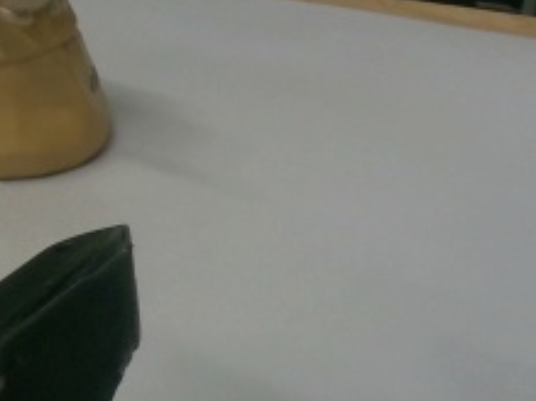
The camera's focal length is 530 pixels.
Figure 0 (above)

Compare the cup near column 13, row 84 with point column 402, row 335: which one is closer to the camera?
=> point column 402, row 335
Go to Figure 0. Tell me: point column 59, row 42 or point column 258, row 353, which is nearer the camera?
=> point column 258, row 353
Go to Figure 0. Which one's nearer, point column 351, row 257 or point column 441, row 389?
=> point column 441, row 389
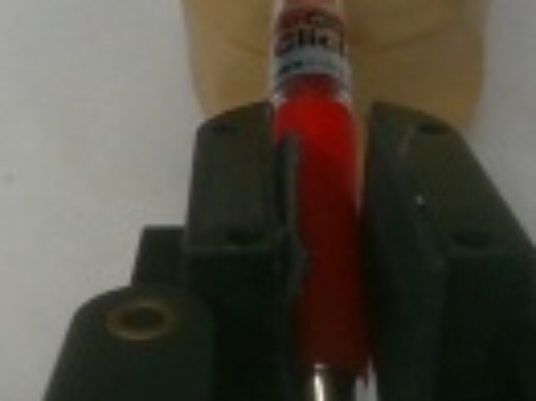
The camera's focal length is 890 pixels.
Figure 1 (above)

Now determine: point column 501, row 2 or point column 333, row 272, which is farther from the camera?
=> point column 501, row 2
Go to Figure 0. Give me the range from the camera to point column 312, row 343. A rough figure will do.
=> 190 millimetres
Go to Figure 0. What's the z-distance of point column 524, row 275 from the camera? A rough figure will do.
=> 200 millimetres
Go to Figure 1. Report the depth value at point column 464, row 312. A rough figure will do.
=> 74 millimetres
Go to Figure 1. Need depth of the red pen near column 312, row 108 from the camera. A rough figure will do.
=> 100 millimetres
